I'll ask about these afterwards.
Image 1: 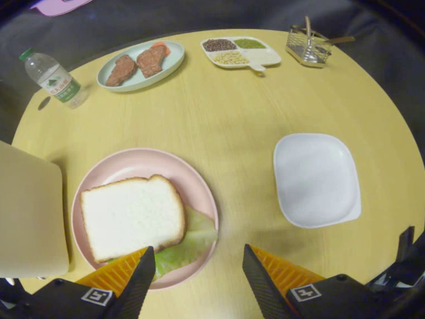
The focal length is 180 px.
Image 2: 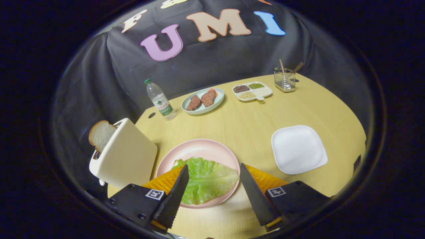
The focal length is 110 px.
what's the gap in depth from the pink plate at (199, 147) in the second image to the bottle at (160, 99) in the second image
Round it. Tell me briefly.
Around 13 centimeters, I think.

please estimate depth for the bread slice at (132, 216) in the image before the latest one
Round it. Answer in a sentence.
That's 19 centimeters.

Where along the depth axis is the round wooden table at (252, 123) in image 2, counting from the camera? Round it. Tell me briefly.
Depth: 31 centimeters.

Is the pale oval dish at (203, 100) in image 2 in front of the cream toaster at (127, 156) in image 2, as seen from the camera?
No.

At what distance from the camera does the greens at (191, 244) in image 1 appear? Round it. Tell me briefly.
18 centimeters from the camera.

